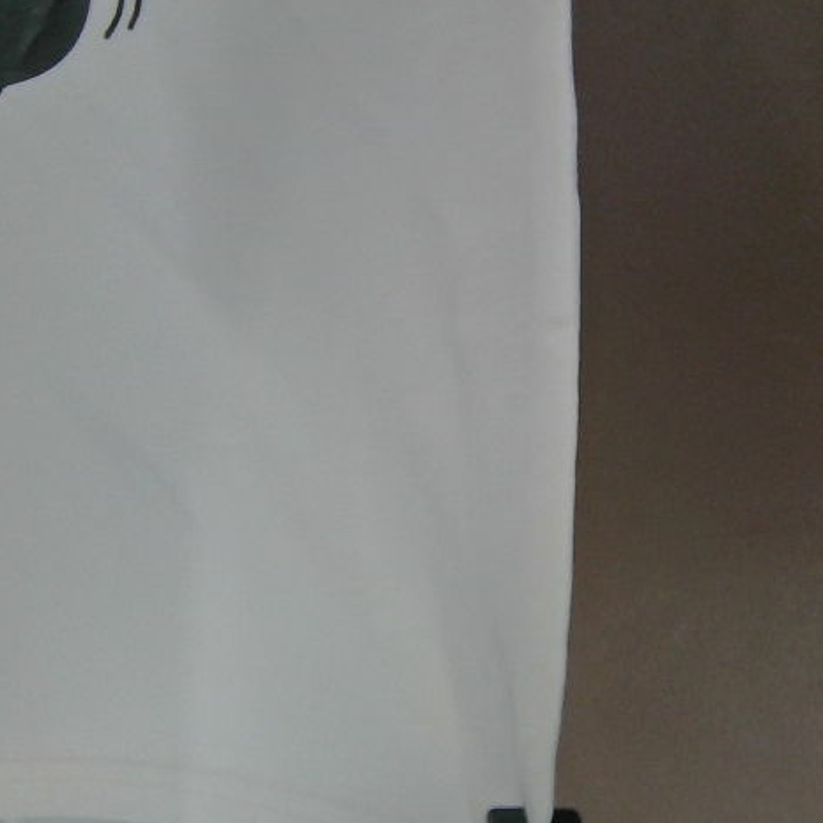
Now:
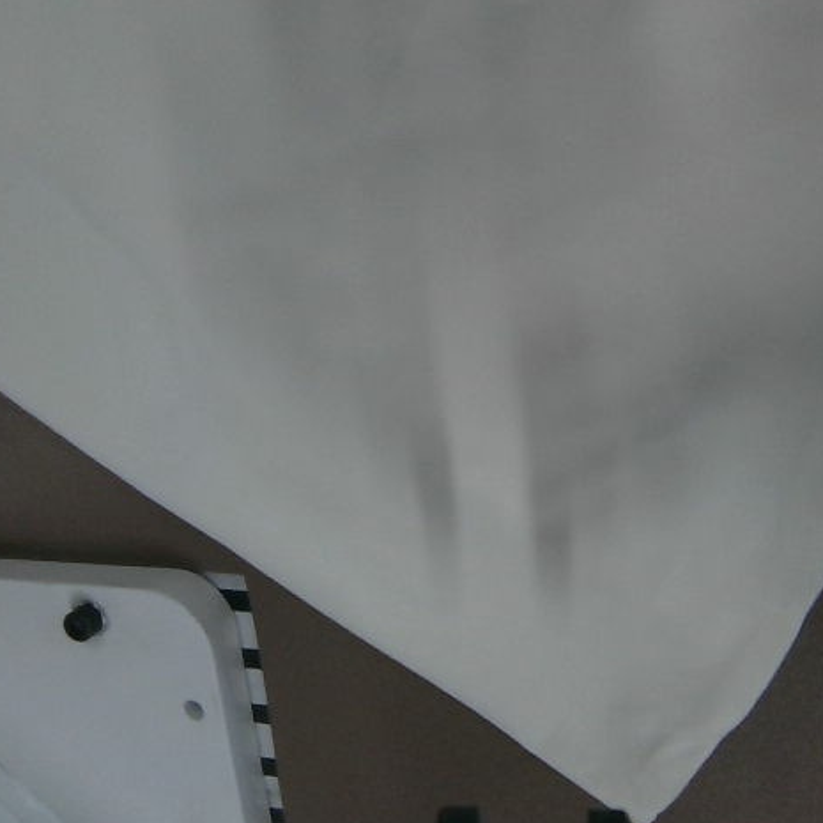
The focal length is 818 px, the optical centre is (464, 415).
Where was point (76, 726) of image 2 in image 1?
out of view
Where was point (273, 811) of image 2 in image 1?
out of view
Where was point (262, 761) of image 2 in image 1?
out of view
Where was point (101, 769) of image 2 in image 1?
out of view
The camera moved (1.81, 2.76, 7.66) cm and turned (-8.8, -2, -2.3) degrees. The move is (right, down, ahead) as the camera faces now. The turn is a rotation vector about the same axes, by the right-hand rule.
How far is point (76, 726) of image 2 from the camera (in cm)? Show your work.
In image 1: out of view, so can't triangulate
Estimated depth ≈ 28.5 cm
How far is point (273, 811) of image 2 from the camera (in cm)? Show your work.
In image 1: out of view, so can't triangulate
Estimated depth ≈ 28.0 cm
